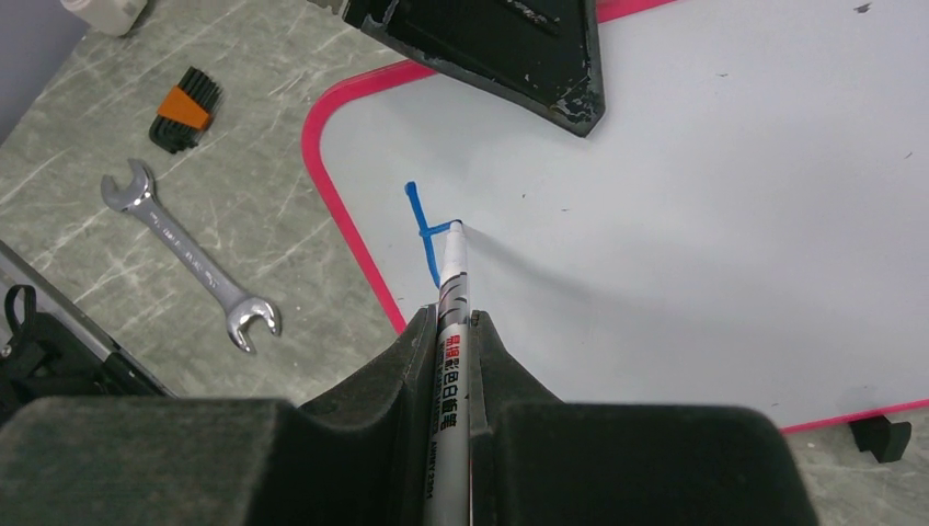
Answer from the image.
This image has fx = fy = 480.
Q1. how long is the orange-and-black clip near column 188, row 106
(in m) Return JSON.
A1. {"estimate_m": 0.075}

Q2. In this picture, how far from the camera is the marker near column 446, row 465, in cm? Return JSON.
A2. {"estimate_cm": 8.8}

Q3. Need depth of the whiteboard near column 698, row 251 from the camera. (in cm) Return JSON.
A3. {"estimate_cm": 20.2}

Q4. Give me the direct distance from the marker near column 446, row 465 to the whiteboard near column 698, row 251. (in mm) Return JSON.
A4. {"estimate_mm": 158}

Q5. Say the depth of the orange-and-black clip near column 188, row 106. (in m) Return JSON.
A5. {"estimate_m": 0.422}

